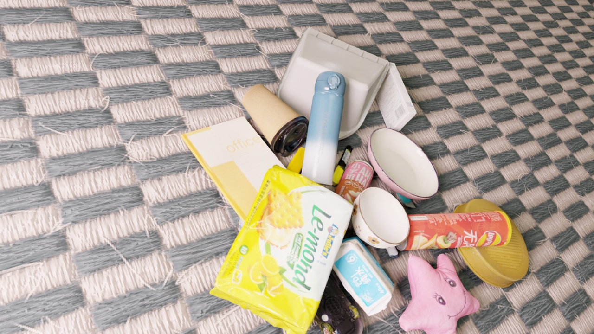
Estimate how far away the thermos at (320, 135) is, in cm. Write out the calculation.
Edges: (332, 71), (317, 183)
Actual size across the line of sight ≈ 22.1 cm
Apparent size = √((332 − 317)² + (183 − 71)²) = 113 px
Focal length ≈ 430 px
Depth = focal length × actual size / apparent size = 430 × 22.1 / 113 = 84.1 cm
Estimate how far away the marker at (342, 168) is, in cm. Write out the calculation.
Edges: (351, 146), (332, 184)
Actual size across the line of sight ≈ 9.0 cm
Apparent size = √((351 − 332)² + (184 − 146)²) = 42 px
Depth = focal length × actual size / apparent size = 430 × 9.0 / 42 = 92.1 cm
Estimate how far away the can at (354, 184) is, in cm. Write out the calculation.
Edges: (366, 161), (346, 200)
Actual size across the line of sight ≈ 8.7 cm
Apparent size = √((366 − 346)² + (200 − 161)²) = 44 px
Depth = focal length × actual size / apparent size = 430 × 8.7 / 44 = 85.0 cm
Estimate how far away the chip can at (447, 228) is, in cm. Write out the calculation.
Edges: (409, 232), (511, 228)
Actual size across the line of sight ≈ 20.0 cm
Apparent size = √((511 − 409)² + (232 − 228)²) = 102 px
Depth = focal length × actual size / apparent size = 430 × 20.0 / 102 = 84.3 cm
